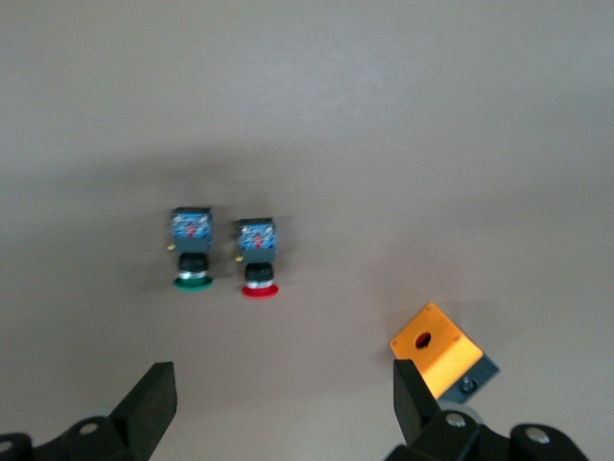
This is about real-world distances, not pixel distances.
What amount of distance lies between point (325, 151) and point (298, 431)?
343 mm

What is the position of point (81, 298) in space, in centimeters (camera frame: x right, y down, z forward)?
(-23.4, 6.8, 37.8)

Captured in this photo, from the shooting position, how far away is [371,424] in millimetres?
471

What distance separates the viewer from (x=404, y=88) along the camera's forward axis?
0.359 m

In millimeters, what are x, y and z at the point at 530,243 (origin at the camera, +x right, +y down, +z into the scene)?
(255, 13, 425)

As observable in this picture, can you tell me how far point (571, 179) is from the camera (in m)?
0.408

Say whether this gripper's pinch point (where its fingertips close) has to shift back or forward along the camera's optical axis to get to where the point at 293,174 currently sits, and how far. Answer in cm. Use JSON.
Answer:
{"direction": "forward", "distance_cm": 20.6}

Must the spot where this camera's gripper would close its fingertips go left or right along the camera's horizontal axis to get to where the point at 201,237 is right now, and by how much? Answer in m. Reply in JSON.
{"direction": "left", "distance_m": 0.090}

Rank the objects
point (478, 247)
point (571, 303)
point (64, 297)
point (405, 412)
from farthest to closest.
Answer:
point (571, 303) → point (478, 247) → point (64, 297) → point (405, 412)

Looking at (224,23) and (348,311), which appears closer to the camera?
(224,23)

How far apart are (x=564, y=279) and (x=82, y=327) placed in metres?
0.553

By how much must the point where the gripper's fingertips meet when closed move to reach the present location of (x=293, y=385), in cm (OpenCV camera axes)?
(-0.9, 12.3, 27.6)

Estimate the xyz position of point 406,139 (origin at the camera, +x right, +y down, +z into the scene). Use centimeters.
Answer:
(9.8, -9.3, 37.3)

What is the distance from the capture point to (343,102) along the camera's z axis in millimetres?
355

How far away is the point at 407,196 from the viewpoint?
39.1cm

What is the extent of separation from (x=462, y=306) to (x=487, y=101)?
23.0 centimetres

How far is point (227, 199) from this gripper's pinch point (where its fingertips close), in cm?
23.6

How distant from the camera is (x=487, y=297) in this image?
1.440 ft

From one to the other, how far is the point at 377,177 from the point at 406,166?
0.104ft

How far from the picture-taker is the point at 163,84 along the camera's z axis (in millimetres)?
332

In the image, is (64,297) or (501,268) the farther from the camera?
(501,268)

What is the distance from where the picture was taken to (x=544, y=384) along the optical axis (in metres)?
0.490

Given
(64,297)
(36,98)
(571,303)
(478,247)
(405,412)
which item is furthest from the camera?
(571,303)

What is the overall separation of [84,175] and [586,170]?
1.712ft

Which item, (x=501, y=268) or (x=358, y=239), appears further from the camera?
(x=501, y=268)

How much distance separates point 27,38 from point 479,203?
17.75 inches

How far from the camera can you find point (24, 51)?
31.1cm
